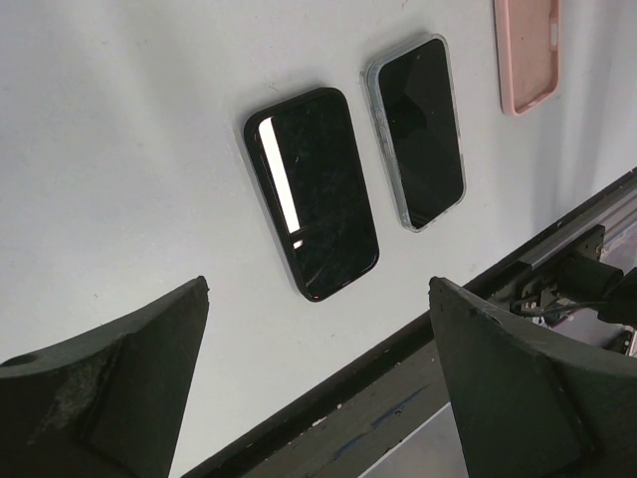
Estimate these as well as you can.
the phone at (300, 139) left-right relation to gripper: Left
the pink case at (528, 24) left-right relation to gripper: Right
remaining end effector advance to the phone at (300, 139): 13.4 centimeters
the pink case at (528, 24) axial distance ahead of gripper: 29.5 centimeters
